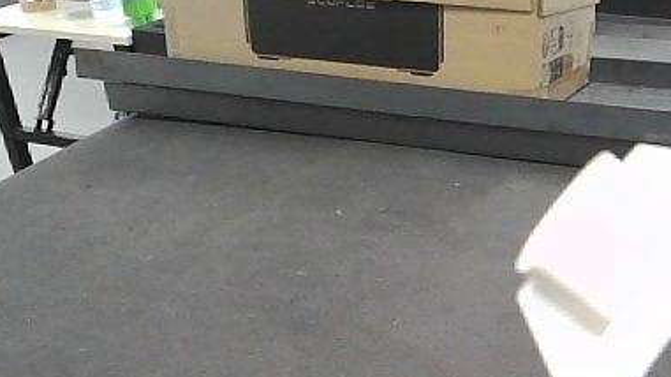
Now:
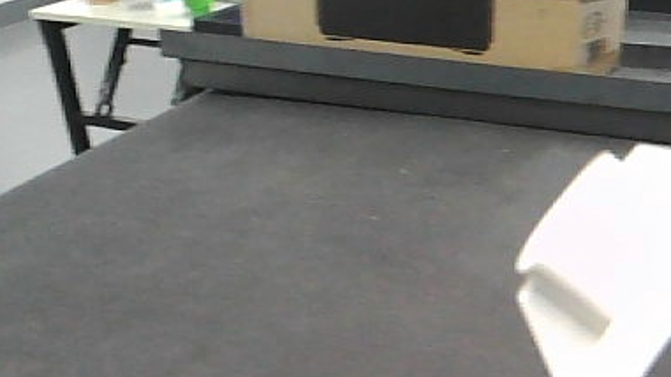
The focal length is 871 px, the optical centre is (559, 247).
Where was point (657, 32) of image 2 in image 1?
[633, 42]
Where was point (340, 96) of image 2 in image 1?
[276, 120]
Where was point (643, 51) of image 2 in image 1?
[616, 66]
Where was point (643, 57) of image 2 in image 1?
[616, 72]
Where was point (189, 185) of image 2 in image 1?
[92, 232]
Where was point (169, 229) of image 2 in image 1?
[61, 289]
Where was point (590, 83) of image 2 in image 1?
[551, 109]
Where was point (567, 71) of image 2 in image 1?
[526, 94]
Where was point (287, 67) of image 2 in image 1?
[216, 90]
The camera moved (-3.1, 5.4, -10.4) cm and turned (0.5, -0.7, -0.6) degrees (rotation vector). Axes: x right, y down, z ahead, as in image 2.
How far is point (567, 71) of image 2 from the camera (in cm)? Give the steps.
Same point in image 1: (526, 94)
Lens distortion: small
With the camera's turn undone = (526, 94) rotated by (-0.5, 0.7, 0.6) degrees = (538, 102)
Shift in y = 102 - 71 = 31 px
Pixels from centre = 102 - 247 = -145 px
Depth = (focal length · move down - pixels from centre · move ahead) / shift = (871 · 5.4 - (-145) · (-10.4)) / 31 = (4703.4 - 1508) / 31 = 3195.4 / 31 = 103.1 cm
